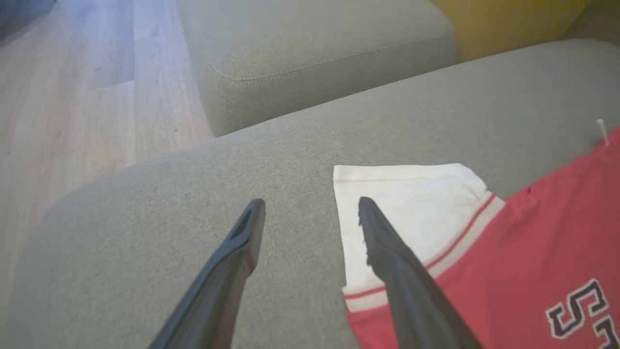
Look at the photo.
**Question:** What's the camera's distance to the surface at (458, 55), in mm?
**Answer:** Somewhere near 524 millimeters.

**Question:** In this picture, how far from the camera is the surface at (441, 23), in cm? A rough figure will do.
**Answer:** Around 50 centimeters.

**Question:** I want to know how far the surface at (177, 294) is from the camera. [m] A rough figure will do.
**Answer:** 0.18 meters from the camera.

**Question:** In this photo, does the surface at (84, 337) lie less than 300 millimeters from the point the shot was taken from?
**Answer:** yes

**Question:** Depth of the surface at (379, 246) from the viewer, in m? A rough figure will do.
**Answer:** The surface at (379, 246) sits about 0.08 meters away.

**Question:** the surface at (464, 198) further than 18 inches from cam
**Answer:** no

